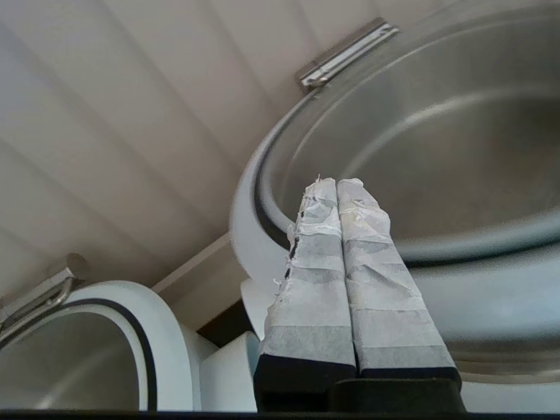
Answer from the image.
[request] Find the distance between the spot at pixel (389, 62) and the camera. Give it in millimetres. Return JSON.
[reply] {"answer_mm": 369}
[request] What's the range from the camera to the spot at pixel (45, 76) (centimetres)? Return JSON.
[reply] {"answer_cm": 33.1}
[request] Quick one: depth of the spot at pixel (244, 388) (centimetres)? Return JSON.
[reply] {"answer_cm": 24.7}
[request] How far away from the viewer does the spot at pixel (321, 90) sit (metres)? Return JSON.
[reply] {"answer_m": 0.385}
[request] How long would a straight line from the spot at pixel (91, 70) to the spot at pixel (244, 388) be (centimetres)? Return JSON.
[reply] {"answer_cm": 29.2}
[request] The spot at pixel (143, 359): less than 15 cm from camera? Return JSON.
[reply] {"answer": false}
